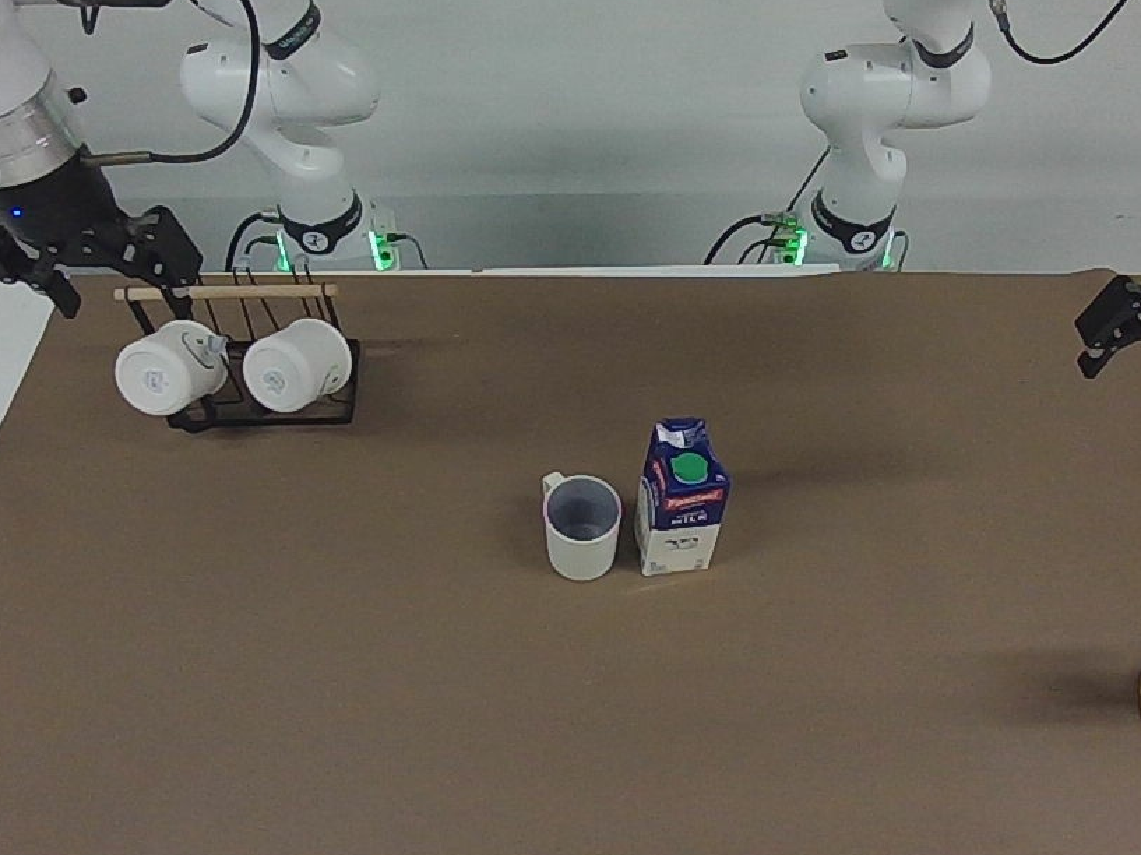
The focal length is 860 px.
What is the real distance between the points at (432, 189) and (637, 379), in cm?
95.3
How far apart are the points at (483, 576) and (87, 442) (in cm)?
53.1
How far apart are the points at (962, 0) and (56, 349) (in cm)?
121.8
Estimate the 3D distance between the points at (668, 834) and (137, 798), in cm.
50.8
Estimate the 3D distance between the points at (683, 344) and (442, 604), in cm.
48.4
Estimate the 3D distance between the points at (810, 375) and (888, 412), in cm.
11.3
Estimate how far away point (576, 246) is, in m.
2.018
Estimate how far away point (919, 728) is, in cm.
87.4
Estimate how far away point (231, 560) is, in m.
0.967
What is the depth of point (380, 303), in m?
1.207
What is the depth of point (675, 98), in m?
1.707
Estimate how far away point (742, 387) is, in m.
1.133
